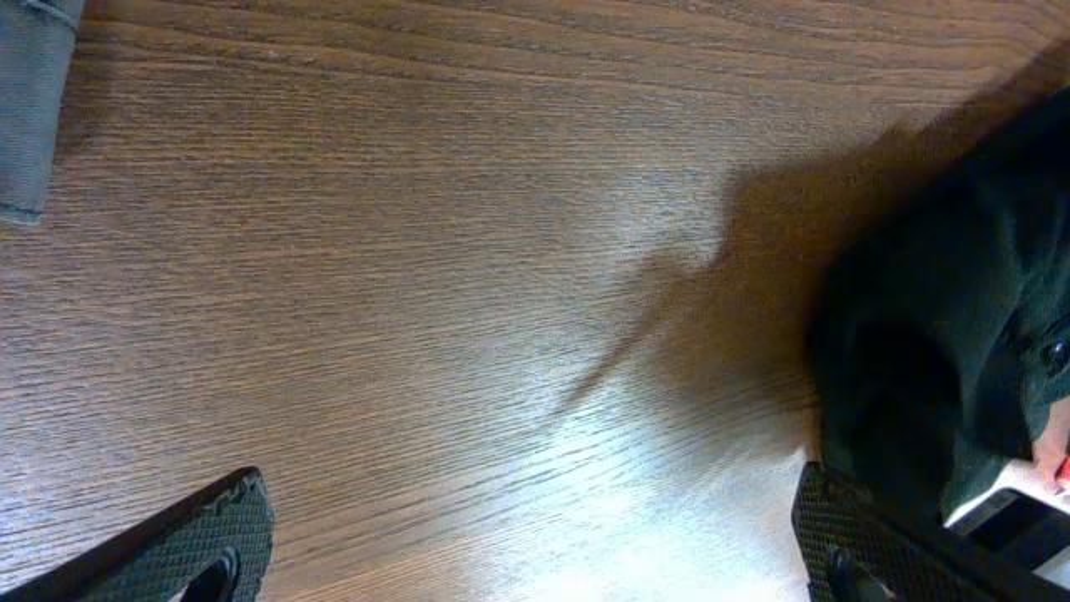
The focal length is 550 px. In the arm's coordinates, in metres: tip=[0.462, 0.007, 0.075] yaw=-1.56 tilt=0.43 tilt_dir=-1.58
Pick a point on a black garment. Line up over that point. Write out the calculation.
Black garment: pixel (942, 328)
Going straight down, the gripper lands at: (415, 297)
Offset right in the image ≈ 0.211 m
Offset up in the image ≈ -0.036 m
Image right, in the arm's axes = (cos(yaw), sin(yaw)) = (cos(-1.56), sin(-1.56)) = (0.011, -1.000)
Image up, in the arm's axes = (-sin(yaw), cos(yaw)) = (1.000, 0.011)
Move = offset right × image right + offset up × image up = 0.211 × (0.011, -1.000) + (-0.036) × (1.000, 0.011) = (-0.034, -0.211) m
New position = tip + move = (0.462, 0.007) + (-0.034, -0.211) = (0.428, -0.204) m
Distance to move = √((-0.034)² + (-0.211)²) = 0.214 m
Lined up already (within 0.02 m)? 0.214 ≥ 0.02, so no
